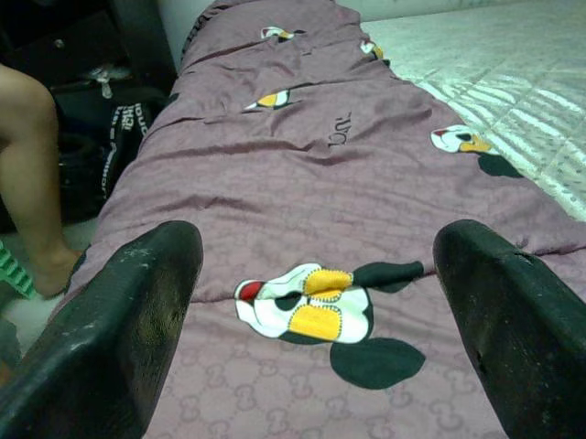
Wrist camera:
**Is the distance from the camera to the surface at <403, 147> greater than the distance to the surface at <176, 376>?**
Yes.

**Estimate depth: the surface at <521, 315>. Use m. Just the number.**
0.066

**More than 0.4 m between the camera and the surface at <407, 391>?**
No.

